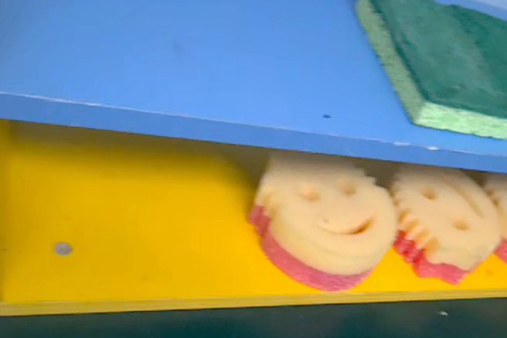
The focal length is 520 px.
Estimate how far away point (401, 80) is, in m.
0.288
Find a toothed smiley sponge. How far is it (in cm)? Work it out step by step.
Position in the image: (324, 218)
Endpoints: (258, 189), (385, 253)
Span in the image = √((385 - 258)² + (253 - 189)²) = 142 px
Real span ≈ 9.6 cm
Depth = focal length × real span / span in the image = 520 × 9.6 / 142 = 35.2 cm
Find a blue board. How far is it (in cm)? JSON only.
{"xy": [164, 25], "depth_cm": 24.7}
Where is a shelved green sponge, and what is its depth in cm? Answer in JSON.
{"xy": [484, 76], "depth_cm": 30.4}
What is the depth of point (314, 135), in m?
0.242
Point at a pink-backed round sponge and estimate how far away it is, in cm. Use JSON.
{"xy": [308, 276], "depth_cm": 35.6}
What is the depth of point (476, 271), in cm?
43.4
